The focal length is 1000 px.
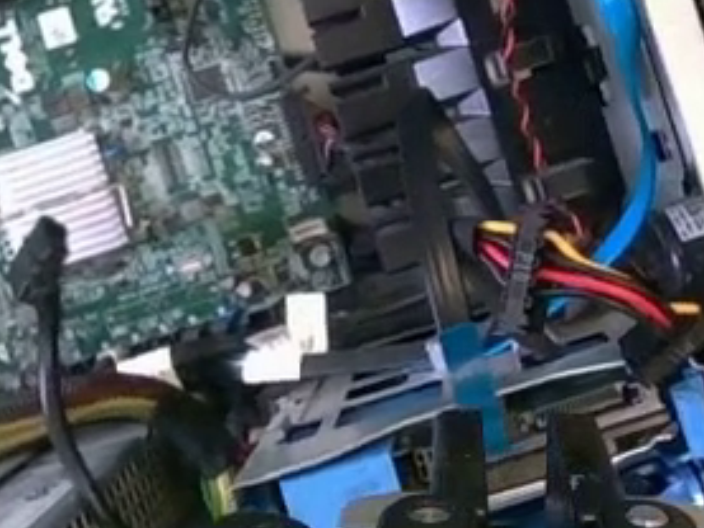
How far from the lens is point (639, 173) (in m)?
0.252

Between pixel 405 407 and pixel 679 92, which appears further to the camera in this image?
pixel 405 407

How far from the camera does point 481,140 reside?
0.923ft

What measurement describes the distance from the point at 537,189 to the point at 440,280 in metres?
0.084

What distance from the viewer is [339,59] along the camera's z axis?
0.289 metres

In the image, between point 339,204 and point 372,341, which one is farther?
point 339,204

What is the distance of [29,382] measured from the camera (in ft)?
1.237

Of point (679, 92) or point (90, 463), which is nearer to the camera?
point (679, 92)

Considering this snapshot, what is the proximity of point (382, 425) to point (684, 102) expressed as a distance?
4.17 inches

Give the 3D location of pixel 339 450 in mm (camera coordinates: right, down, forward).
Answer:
(-2, 43, 240)

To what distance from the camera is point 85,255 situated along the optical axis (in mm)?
372

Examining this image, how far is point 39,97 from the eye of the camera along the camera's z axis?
376mm

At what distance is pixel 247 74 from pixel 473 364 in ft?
0.669

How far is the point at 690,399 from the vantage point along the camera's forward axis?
8.73 inches

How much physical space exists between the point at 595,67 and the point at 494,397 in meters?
0.115

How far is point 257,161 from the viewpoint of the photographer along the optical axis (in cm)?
36.1

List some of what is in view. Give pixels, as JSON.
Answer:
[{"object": "blue flat cable", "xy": [621, 8]}]

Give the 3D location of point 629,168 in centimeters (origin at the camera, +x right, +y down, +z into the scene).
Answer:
(7.6, -2.6, 26.8)
